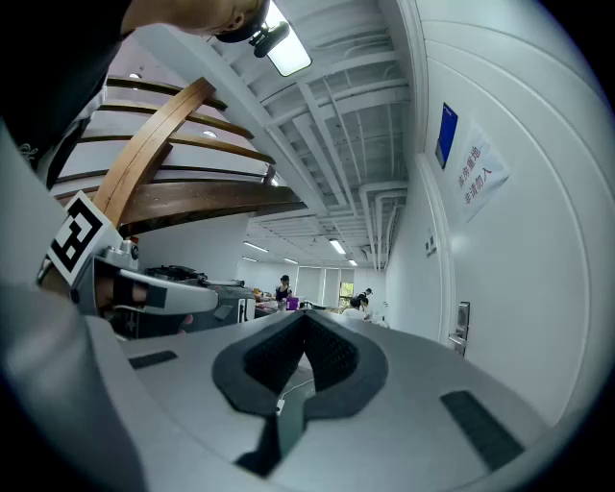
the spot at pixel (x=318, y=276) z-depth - 4.83 metres
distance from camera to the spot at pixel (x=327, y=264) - 4.83 metres
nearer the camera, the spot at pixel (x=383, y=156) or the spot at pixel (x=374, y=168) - the spot at pixel (x=383, y=156)
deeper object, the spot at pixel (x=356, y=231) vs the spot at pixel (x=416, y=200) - the spot at pixel (x=356, y=231)
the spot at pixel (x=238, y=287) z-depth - 1.22 metres
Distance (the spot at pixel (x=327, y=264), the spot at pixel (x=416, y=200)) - 3.98 metres
